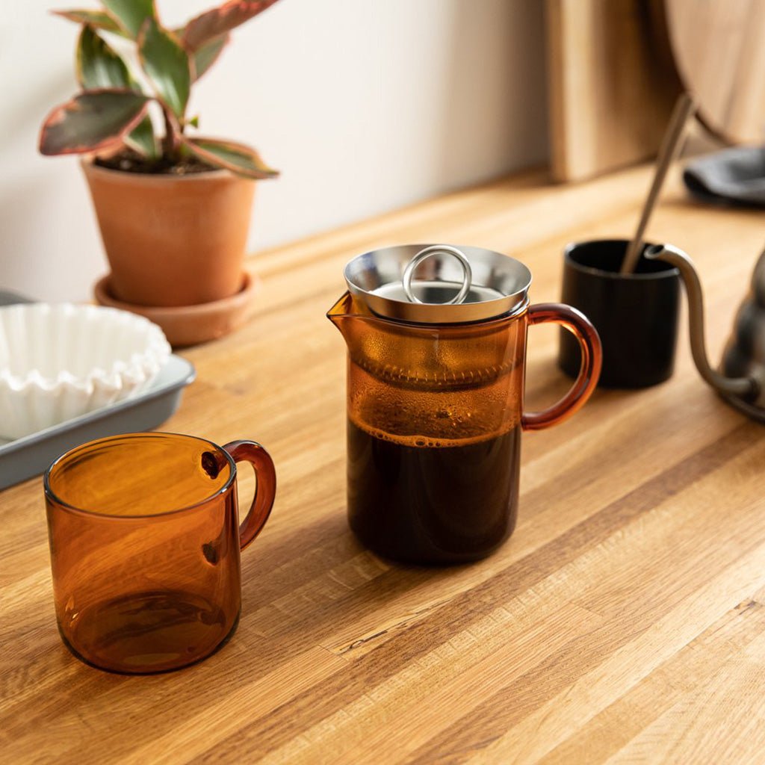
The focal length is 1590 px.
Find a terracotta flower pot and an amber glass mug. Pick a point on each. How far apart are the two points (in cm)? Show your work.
Terracotta flower pot: pixel (172, 234), depth ≈ 109.4 cm
Amber glass mug: pixel (152, 545), depth ≈ 76.8 cm
Gap in the image plane ≈ 18.4 cm
Depth gap = 109.4 − 76.8 = 32.6 cm
Distance = √(gap in the image plane² + depth gap²) = √(18.4² + 32.6²) = 37.4 cm
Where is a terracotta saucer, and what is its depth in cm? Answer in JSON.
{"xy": [190, 315], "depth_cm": 111.4}
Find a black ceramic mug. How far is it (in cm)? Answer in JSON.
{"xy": [622, 313], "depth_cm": 103.0}
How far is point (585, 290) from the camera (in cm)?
103.8
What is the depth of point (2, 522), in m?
0.895
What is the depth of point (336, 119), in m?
1.391
